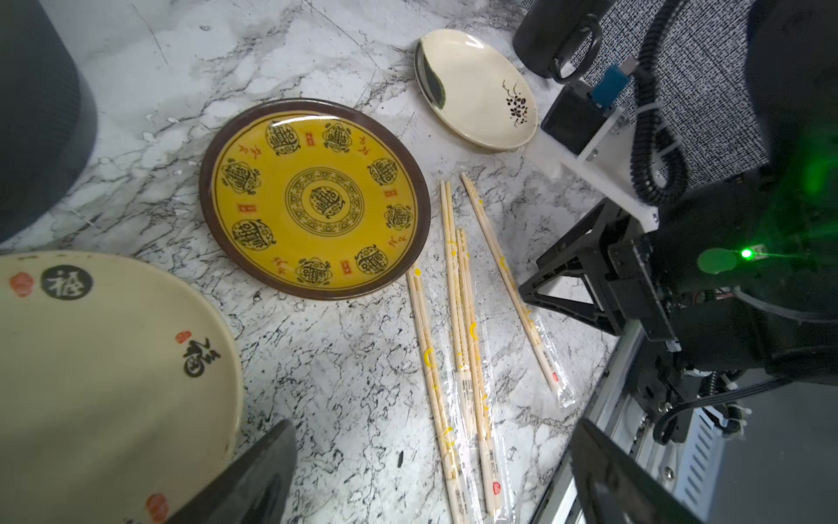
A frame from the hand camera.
Operator: xyz of the black mug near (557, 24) relative to the camera, in centimeters, axes x right, y down, z forward.
Robot: 15.2, -26.8, 34.6
